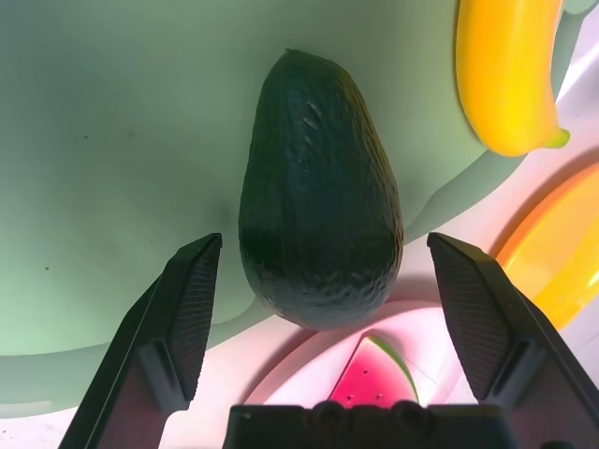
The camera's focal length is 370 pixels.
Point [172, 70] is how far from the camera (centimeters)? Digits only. 12.3
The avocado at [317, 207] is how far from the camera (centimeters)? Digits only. 10.8
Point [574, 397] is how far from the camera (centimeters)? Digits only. 6.6
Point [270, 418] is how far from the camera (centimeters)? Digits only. 6.1
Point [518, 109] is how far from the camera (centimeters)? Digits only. 15.8
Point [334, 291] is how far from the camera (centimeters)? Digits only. 11.3
